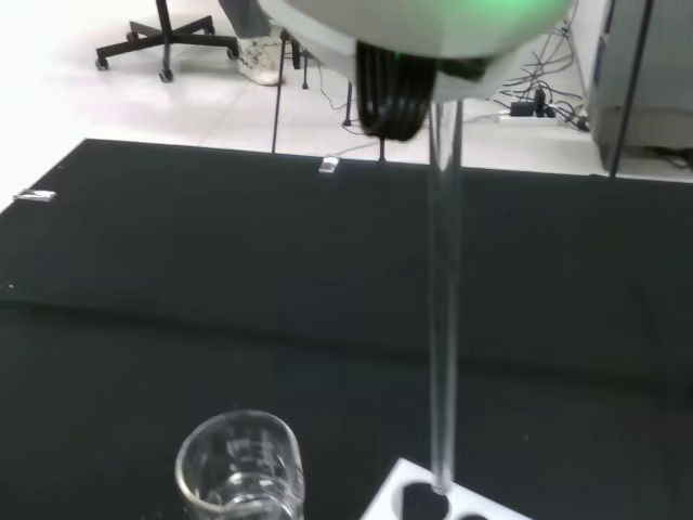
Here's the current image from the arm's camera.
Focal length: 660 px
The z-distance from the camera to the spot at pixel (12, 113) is 2610 mm.
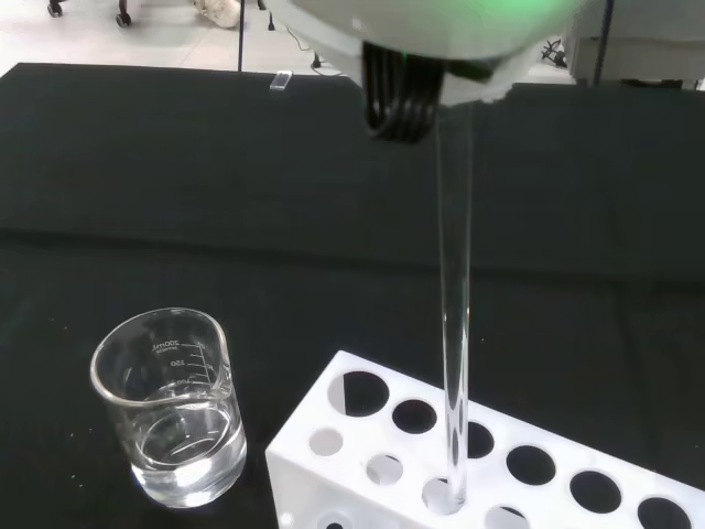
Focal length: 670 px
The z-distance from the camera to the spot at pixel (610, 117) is 715 mm.
